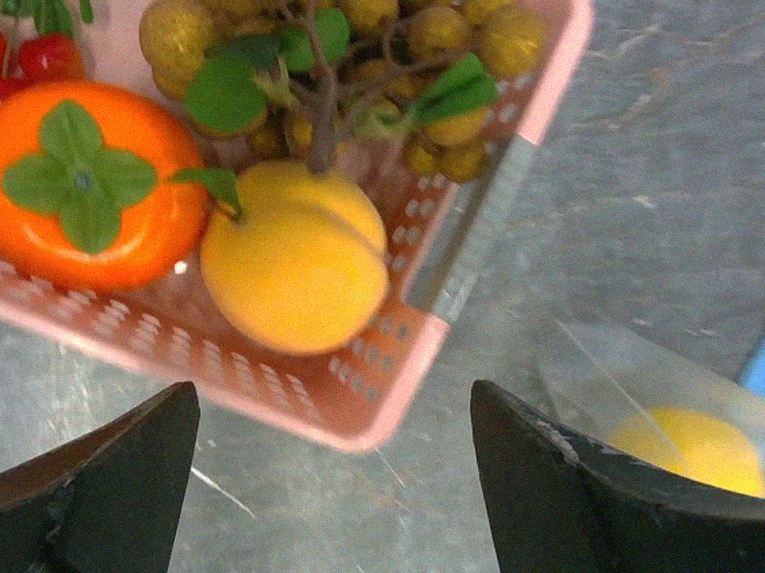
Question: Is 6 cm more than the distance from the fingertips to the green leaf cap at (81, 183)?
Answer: no

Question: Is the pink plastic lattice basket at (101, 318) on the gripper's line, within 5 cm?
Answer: no

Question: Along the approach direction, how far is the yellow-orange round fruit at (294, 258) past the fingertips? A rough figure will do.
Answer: 6 cm along the approach axis.

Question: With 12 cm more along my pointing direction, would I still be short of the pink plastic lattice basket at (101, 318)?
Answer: no

